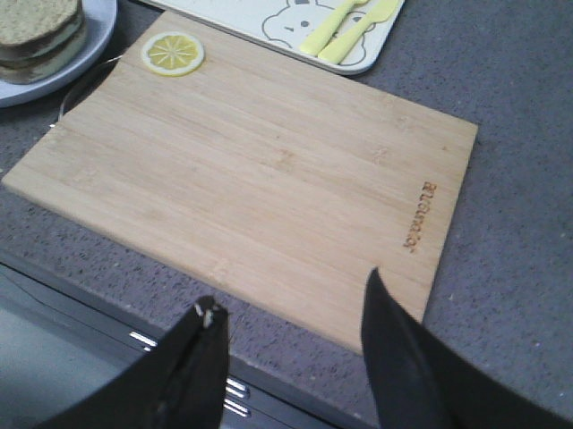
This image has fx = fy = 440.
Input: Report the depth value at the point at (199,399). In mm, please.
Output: Approximately 87 millimetres
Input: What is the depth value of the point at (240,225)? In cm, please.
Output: Approximately 33.3 centimetres
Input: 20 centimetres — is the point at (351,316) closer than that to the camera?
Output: No
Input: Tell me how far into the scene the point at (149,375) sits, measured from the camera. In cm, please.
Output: Approximately 7.6 centimetres
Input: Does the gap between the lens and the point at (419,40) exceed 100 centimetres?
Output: No
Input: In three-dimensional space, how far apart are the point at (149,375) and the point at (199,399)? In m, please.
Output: Approximately 0.015 metres
